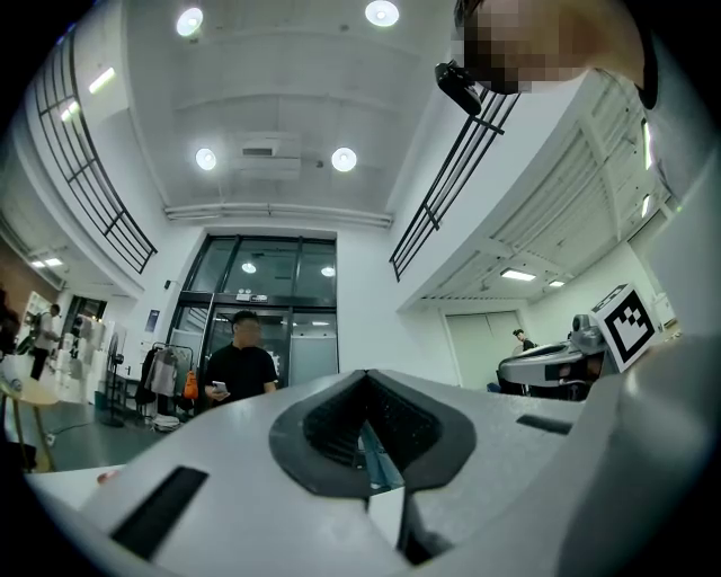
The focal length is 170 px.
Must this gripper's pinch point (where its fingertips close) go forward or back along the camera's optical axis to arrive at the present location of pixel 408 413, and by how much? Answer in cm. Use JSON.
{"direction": "back", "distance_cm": 4.3}

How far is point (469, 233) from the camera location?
1727mm

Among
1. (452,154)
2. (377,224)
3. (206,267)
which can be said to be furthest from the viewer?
(377,224)

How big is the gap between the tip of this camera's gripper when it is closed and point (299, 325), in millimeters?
2912

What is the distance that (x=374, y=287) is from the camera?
10.139ft

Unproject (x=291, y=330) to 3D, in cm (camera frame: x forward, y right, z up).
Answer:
(264.9, -119.0, -71.3)

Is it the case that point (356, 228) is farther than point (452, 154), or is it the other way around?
point (356, 228)

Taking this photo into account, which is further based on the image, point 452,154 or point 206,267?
point 206,267

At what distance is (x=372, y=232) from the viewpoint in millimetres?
3688

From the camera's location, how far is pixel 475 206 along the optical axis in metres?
1.639

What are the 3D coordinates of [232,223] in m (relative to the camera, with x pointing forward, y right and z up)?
(2.836, -2.639, 1.296)

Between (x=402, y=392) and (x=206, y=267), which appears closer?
(x=402, y=392)

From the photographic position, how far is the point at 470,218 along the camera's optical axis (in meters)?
1.714

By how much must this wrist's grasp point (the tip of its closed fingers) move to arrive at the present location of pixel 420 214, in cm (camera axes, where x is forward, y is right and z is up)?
(244.4, 91.9, 123.4)

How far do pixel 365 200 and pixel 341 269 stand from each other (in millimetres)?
1817

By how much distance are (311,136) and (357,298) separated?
3.118 metres

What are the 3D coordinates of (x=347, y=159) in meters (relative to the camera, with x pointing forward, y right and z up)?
(2.734, -0.293, 2.394)

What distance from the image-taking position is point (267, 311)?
265.8cm

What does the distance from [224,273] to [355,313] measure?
2.527 m

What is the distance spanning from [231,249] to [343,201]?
2.568 m

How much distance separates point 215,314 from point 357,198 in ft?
11.888

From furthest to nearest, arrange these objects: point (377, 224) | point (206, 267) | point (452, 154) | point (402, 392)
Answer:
1. point (377, 224)
2. point (206, 267)
3. point (452, 154)
4. point (402, 392)

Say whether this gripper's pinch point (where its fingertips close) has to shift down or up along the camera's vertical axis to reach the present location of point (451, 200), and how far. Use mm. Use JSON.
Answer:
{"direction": "up", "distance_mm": 1216}

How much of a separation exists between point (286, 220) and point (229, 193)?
4.859 feet

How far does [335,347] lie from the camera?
108.42 inches

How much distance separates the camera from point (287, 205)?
3119mm

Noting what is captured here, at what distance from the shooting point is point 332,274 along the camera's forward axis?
333.2 centimetres
